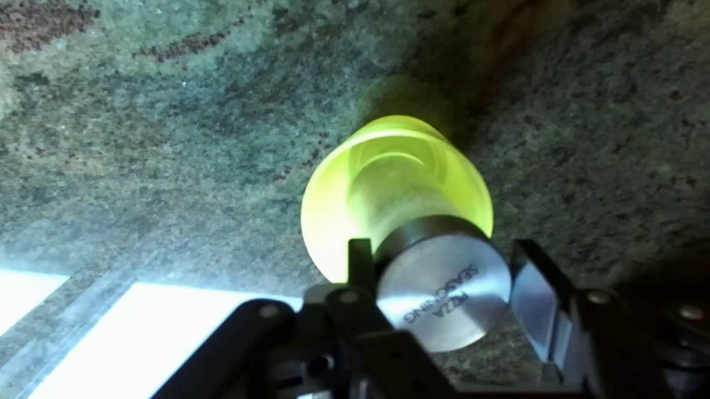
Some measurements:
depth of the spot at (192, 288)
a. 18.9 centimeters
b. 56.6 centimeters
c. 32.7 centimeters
c. 32.7 centimeters
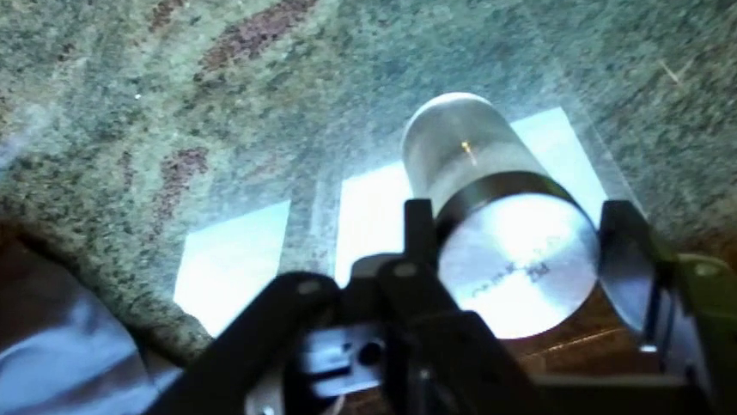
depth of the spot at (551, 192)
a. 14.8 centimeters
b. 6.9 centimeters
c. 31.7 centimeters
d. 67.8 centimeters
a. 14.8 centimeters
